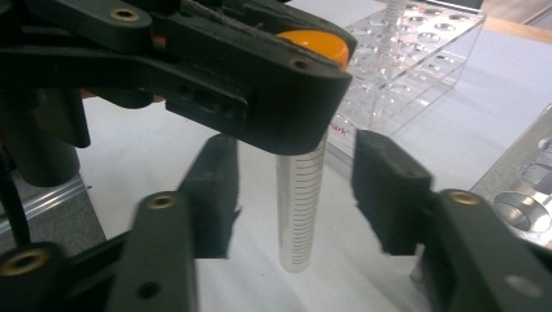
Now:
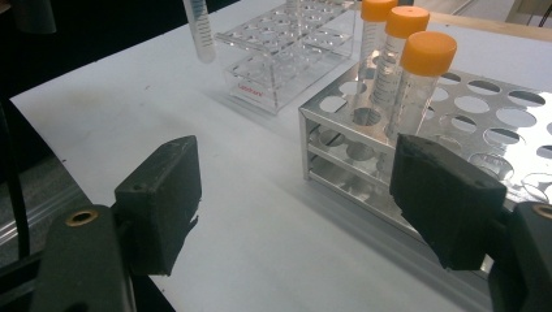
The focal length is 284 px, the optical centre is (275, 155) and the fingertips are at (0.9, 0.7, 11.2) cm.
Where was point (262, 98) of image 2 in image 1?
[347, 138]
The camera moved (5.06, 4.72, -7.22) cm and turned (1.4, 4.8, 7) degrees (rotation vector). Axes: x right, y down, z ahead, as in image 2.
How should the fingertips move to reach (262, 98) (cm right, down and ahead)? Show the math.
In image 1: (347, 138)
Lens distortion: small
Corrected for the turn = (347, 138) rotated by (-1.4, -4.8, -7) degrees = (320, 138)
Disparity in x = 320 − 262 = 58 px
Pixels from centre = 320 − 275 = 45 px
Depth = (focal length × move right − pixels from centre × move ahead) ÷ disparity = (284 × 5.06 − 45 × (-7.22)) ÷ 58 = (1437.04 − (-324.9)) ÷ 58 = 1761.94 ÷ 58 = 30.4 cm
Right of the camera = (x − centre x) × depth ÷ focal length = (262 − 275) × 30.4 ÷ 284 = -1.4 cm
Down from the camera = (y − centre y) × depth ÷ focal length = (98 − 155) × 30.4 ÷ 284 = -6.1 cm
From the fingertips = (right, down, depth) − fingertips = (-1.4, -6.1, 30.4) − (0.9, 0.7, 11.2) = (-2.3, -6.8, 19.2) cm
Between the fingers? no
